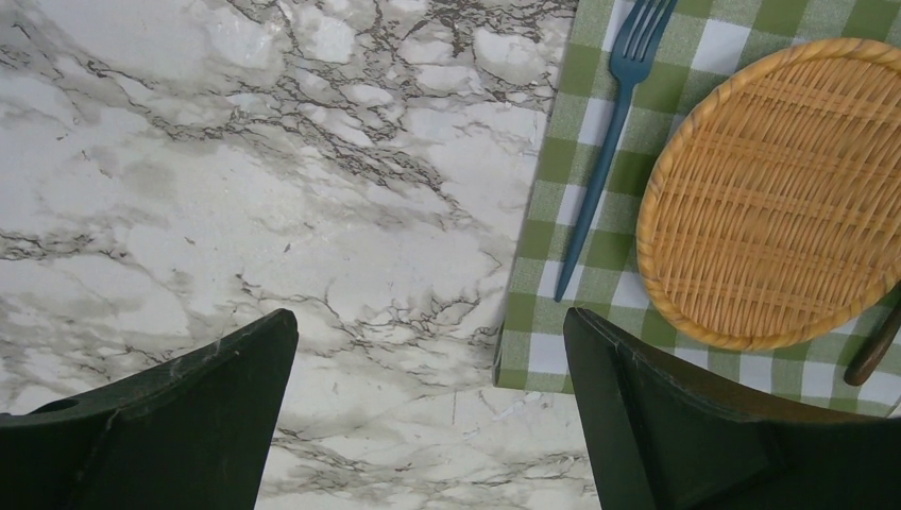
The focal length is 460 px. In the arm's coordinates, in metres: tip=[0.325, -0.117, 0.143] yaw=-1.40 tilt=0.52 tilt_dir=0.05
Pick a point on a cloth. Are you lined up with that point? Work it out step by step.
Cloth: at (724, 32)
Spot straight below the gripper: (425, 216)
Offset right in the image: about 0.157 m
Offset up in the image: about 0.099 m
Image right, in the arm's axes = (cos(yaw), sin(yaw)) = (cos(-1.40), sin(-1.40)) = (0.170, -0.985)
Image up, in the arm's axes = (-sin(yaw), cos(yaw)) = (0.985, 0.170)
Move = offset right * image right + offset up * image up = 0.157 * (0.170, -0.985) + 0.099 * (0.985, 0.170) = (0.124, -0.138) m
New position = tip + move = (0.325, -0.117) + (0.124, -0.138) = (0.449, -0.255) m
Distance to move = sqrt(0.124^2 + (-0.138)^2) = 0.186 m
Lined up (within 0.02 m)? 0.186 >= 0.02, so no
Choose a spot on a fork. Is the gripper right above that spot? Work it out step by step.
Fork: at (640, 34)
Spot straight below the gripper: (425, 216)
Offset right in the image: about 0.111 m
Offset up in the image: about 0.097 m
Image right, in the arm's axes = (cos(yaw), sin(yaw)) = (cos(-1.40), sin(-1.40)) = (0.170, -0.985)
Image up, in the arm's axes = (-sin(yaw), cos(yaw)) = (0.985, 0.170)
Move = offset right * image right + offset up * image up = 0.111 * (0.170, -0.985) + 0.097 * (0.985, 0.170) = (0.114, -0.093) m
New position = tip + move = (0.325, -0.117) + (0.114, -0.093) = (0.439, -0.210) m
Distance to move = sqrt(0.114^2 + (-0.093)^2) = 0.147 m
Lined up (within 0.02 m)? 0.147 >= 0.02, so no
